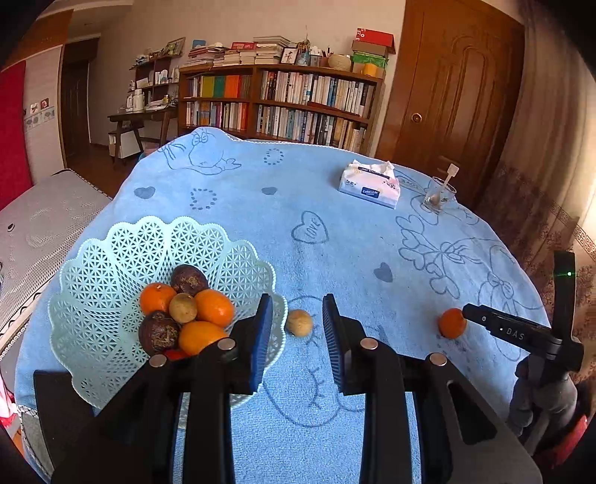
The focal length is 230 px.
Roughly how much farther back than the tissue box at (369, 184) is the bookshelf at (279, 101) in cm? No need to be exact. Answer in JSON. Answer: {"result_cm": 88}
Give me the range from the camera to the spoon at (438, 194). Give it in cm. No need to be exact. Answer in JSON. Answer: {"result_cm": 47}
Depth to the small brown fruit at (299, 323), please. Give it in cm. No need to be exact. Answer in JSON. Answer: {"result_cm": 21}
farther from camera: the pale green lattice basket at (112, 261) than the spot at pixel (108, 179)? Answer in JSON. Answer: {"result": false}
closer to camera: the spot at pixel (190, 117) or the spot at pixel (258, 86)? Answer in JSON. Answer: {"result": "spot at pixel (258, 86)"}
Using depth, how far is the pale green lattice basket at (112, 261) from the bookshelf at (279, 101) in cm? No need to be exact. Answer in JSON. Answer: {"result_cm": 149}
